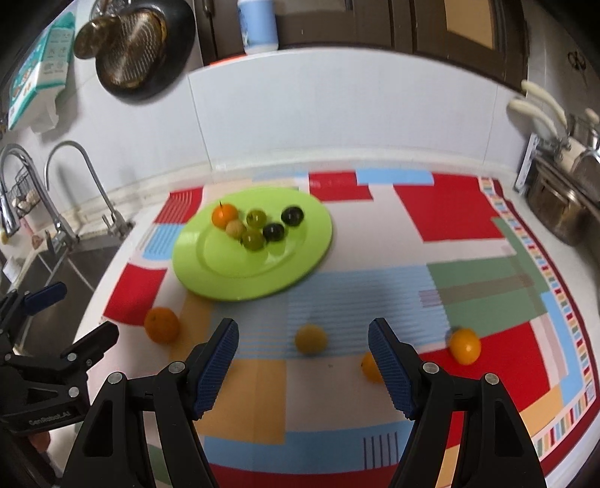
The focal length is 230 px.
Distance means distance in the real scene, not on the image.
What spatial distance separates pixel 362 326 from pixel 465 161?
0.415 m

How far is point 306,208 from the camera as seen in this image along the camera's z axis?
323 mm

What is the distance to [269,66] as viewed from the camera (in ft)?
0.882

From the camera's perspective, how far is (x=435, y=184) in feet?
1.210

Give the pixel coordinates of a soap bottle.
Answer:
[259, 26]

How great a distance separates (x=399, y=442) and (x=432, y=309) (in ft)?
0.456

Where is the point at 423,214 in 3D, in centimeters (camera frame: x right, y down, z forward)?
(18.8, -6.9, 32.2)

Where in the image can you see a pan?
[142, 49]

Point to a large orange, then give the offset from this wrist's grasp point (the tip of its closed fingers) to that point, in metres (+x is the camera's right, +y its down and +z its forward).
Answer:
[161, 324], offset (-0.142, 0.030, 0.064)

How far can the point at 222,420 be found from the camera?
6.07 inches

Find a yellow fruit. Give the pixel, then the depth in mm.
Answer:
(311, 339), 185 mm

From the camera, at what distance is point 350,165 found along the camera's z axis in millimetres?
387

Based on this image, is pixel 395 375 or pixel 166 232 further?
pixel 166 232

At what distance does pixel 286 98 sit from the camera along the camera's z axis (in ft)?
1.027

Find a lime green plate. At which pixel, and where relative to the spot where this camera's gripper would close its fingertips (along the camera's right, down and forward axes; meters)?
(308, 258), offset (0.004, -0.036, 0.126)

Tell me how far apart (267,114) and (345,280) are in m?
0.299

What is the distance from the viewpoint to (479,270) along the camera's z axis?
0.238 m

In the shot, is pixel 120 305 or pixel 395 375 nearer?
pixel 395 375

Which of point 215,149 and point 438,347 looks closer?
point 438,347

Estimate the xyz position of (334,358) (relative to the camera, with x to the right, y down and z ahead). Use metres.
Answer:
(0.028, 0.089, 0.191)

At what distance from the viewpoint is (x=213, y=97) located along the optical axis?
0.985 ft

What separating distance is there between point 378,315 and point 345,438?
0.123m
